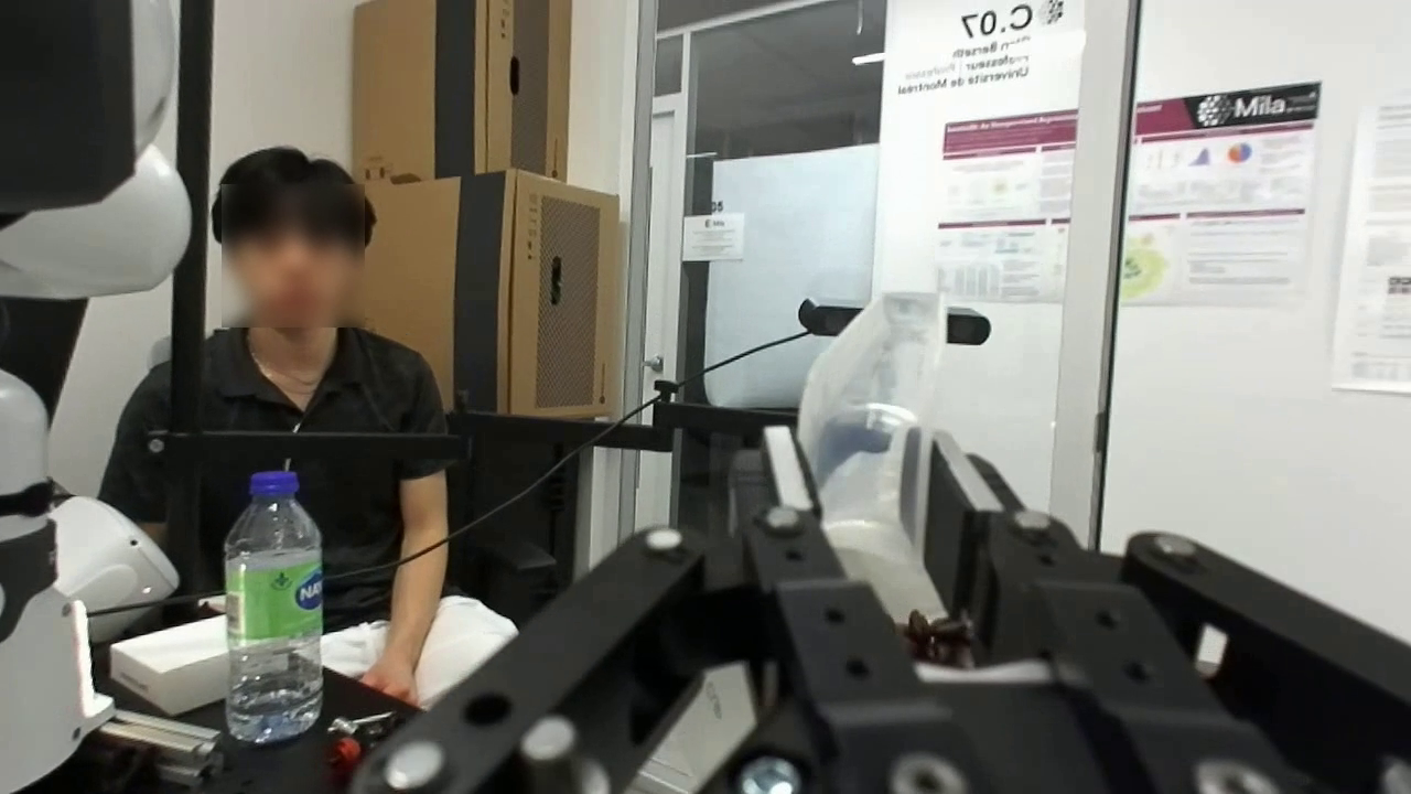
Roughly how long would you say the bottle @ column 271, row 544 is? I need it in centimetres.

21.1 cm.

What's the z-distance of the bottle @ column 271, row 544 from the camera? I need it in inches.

25.3 in.

